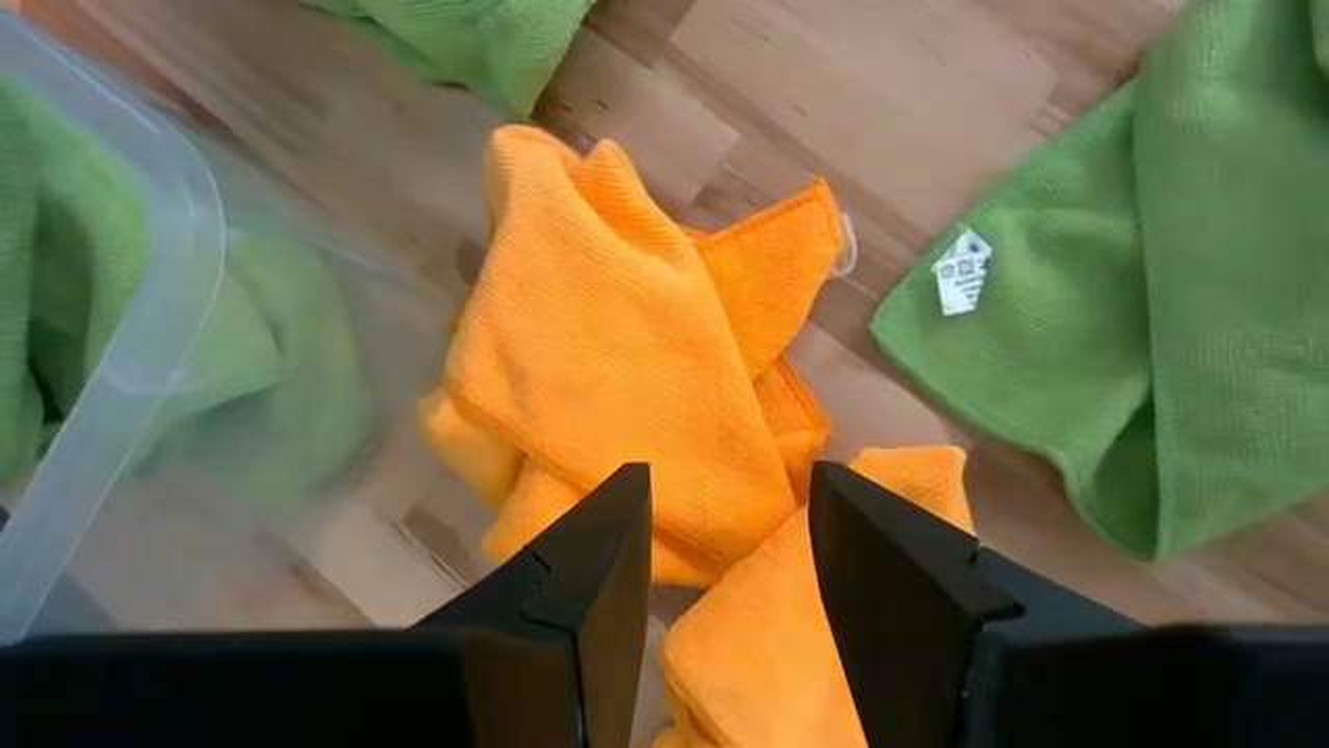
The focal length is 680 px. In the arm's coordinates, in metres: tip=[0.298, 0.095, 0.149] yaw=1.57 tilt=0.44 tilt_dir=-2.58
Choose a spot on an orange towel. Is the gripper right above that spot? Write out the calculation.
Orange towel: at (634, 314)
Going straight down, the gripper lands at: (801, 431)
Gap right in the picture ≈ -0.051 m
Gap up in the picture ≈ 0.040 m
Picture right, in the arm's axes = (cos(yaw), sin(yaw)) = (cos(1.57), sin(1.57)) = (0.001, 1.000)
Picture up, in the arm's axes = (-sin(yaw), cos(yaw)) = (-1.000, 0.001)
Move = gap right · picture right + gap up · picture up = -0.051 · (0.001, 1.000) + 0.040 · (-1.000, 0.001) = (-0.040, -0.051) m
Goal = tip + move = (0.298, 0.095) + (-0.040, -0.051) = (0.258, 0.044) m
Distance to move = √((-0.040)² + (-0.051)²) = 0.065 m
Lined up (within 0.02 m)? 0.065 ≥ 0.02, so no
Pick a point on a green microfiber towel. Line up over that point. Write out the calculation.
Green microfiber towel: at (486, 44)
Going straight down, the gripper lands at: (801, 431)
Gap right in the picture ≈ -0.114 m
Gap up in the picture ≈ 0.145 m
Picture right, in the arm's axes = (cos(yaw), sin(yaw)) = (cos(1.57), sin(1.57)) = (0.001, 1.000)
Picture up, in the arm's axes = (-sin(yaw), cos(yaw)) = (-1.000, 0.001)
Move = gap right · picture right + gap up · picture up = -0.114 · (0.001, 1.000) + 0.145 · (-1.000, 0.001) = (-0.145, -0.114) m
Goal = tip + move = (0.298, 0.095) + (-0.145, -0.114) = (0.153, -0.019) m
Distance to move = √((-0.145)² + (-0.114)²) = 0.184 m
Lined up before the move (within 0.02 m)? 0.184 ≥ 0.02, so no
